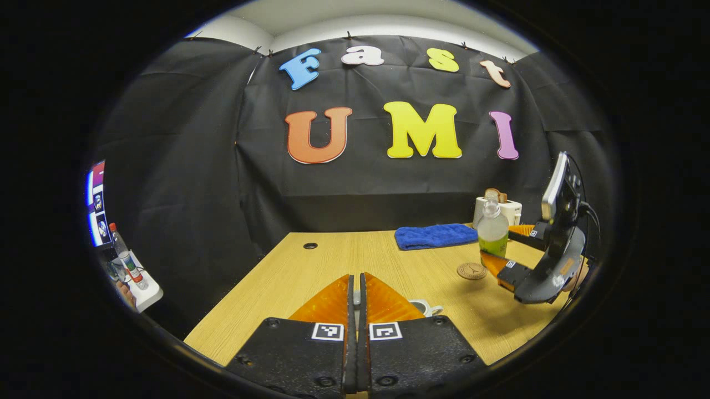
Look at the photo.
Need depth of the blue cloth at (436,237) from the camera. 556 mm or so.
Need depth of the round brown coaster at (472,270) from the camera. 355 mm or so.
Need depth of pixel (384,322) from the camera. 73 mm or so.
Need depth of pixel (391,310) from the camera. 85 mm or so.
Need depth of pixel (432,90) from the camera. 633 mm or so.
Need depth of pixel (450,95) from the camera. 623 mm or so.
